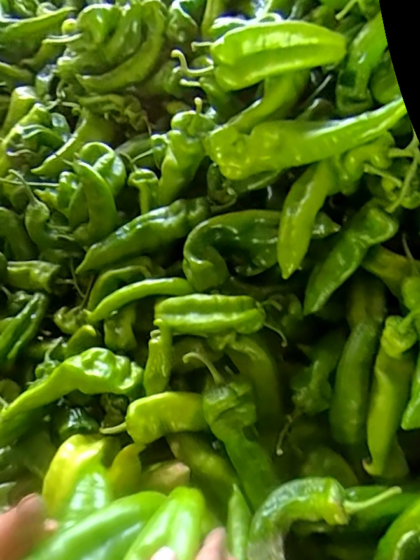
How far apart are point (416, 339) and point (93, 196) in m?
0.395

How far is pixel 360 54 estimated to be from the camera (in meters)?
0.440

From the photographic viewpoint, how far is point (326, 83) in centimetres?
49.0

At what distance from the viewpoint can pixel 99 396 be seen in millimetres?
561

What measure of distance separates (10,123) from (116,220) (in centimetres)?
34.8

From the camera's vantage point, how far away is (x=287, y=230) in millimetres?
425

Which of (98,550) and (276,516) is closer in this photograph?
(98,550)

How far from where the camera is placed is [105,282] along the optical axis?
1.694 ft

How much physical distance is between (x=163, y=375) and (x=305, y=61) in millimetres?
369

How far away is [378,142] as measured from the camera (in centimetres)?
41.1

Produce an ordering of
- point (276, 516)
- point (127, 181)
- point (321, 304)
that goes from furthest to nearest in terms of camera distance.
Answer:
1. point (127, 181)
2. point (321, 304)
3. point (276, 516)

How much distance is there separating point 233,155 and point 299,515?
35.2cm

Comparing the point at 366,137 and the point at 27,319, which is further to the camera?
the point at 27,319

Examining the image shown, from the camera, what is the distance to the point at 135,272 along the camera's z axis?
20.33 inches

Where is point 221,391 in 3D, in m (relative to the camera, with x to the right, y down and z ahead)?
(0.012, 0.116, 0.431)

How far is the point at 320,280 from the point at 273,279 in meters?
0.077

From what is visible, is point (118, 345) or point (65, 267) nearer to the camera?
point (118, 345)

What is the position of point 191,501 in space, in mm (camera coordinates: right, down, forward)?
(-13, 161, 304)

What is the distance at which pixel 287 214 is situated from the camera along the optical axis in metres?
0.434

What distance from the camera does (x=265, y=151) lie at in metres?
0.446

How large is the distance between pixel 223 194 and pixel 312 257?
0.139 m

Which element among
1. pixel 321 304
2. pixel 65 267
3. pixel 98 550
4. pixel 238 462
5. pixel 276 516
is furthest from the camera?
pixel 65 267

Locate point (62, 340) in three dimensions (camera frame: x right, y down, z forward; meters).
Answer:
(-0.212, 0.087, 0.599)
